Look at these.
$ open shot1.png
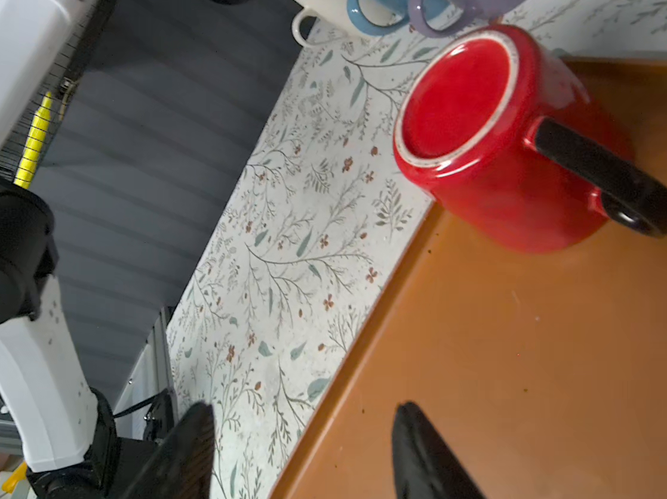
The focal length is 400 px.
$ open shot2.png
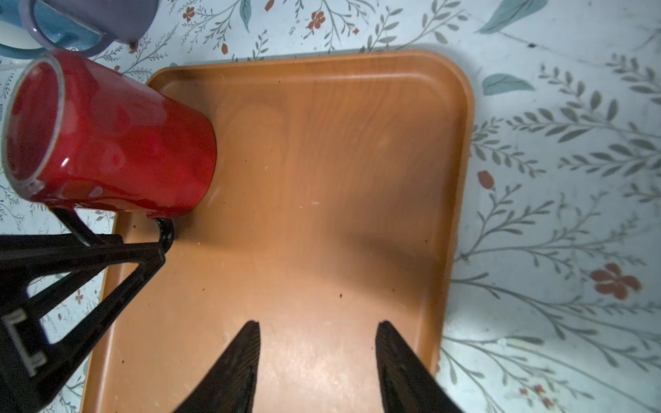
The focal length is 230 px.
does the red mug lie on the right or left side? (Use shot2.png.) left
